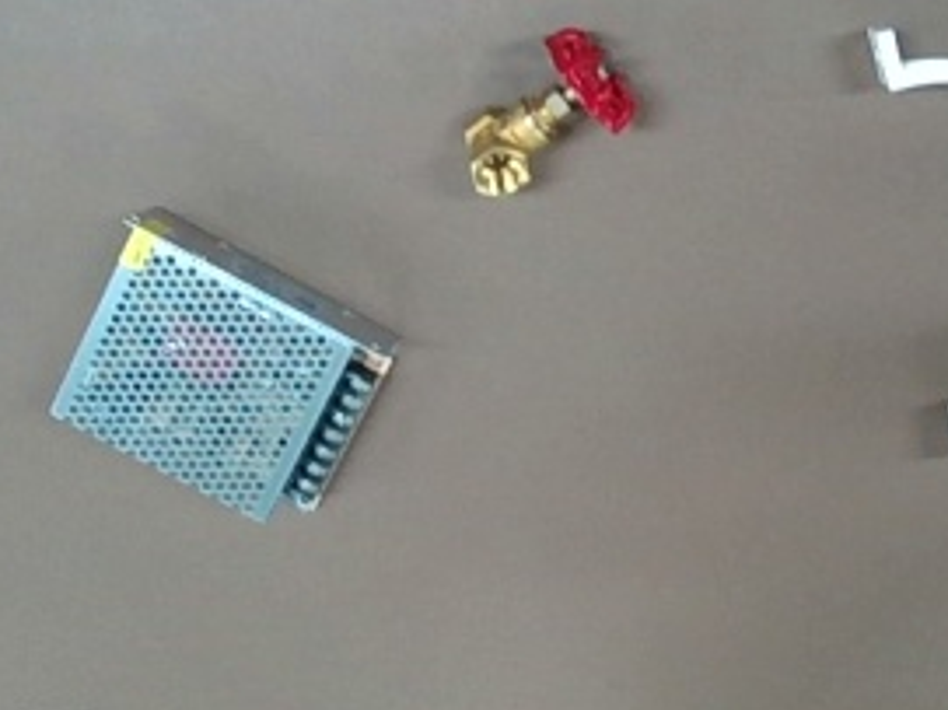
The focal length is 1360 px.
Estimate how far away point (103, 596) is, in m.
0.669
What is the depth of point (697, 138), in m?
0.607
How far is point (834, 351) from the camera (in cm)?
62.5
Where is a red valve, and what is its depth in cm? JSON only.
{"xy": [578, 57], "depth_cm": 56.1}
